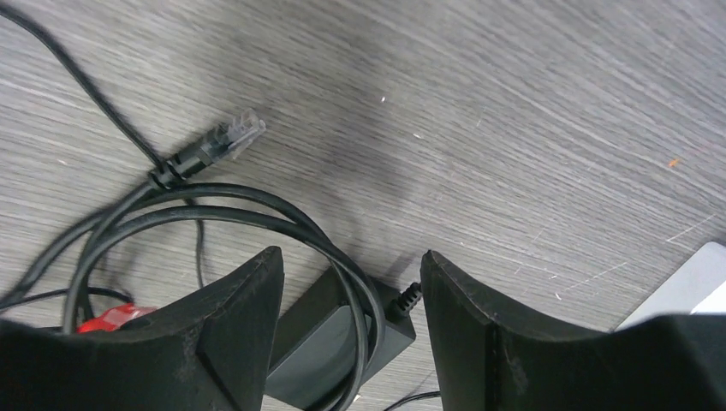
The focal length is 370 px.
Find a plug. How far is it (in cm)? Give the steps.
Pixel: (230, 137)
Edges: (156, 187), (261, 119)
Size in the image = sqrt((261 - 156)^2 + (187 - 119)^2) = 125 px
True size: about 4.7 cm
Depth = focal length * true size / size in the image = 370 * 4.7 / 125 = 13.9 cm
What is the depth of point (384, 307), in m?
0.174
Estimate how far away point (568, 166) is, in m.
0.175
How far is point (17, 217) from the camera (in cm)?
14.5
